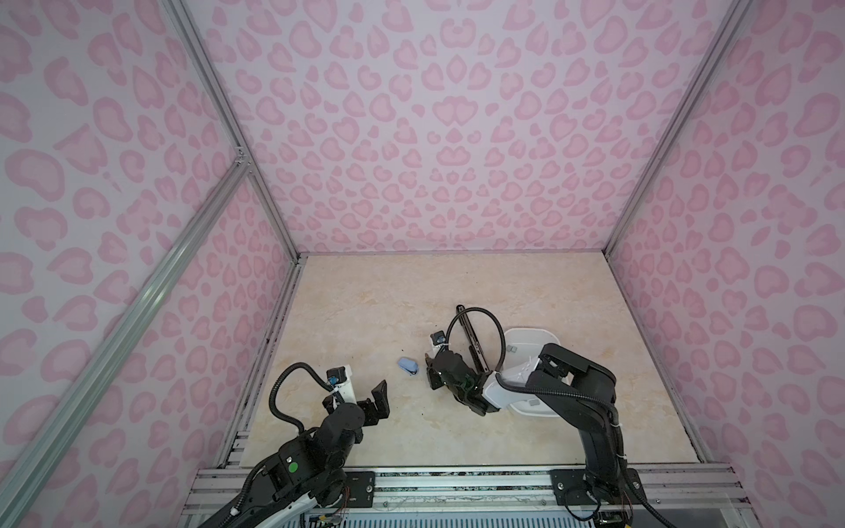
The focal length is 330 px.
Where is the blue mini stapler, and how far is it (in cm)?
(411, 367), 91.5 cm
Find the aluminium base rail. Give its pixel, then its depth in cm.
(692, 490), 74.8 cm
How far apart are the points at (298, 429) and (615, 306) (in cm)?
98.0
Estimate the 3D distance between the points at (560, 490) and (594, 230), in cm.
86.0
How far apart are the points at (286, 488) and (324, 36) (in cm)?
93.3
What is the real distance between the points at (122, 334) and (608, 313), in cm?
120.4
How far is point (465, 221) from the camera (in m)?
1.164
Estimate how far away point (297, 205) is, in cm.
110.2
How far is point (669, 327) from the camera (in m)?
0.971
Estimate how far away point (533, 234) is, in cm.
121.0
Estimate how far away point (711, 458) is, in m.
0.830
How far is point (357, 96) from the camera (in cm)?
86.2
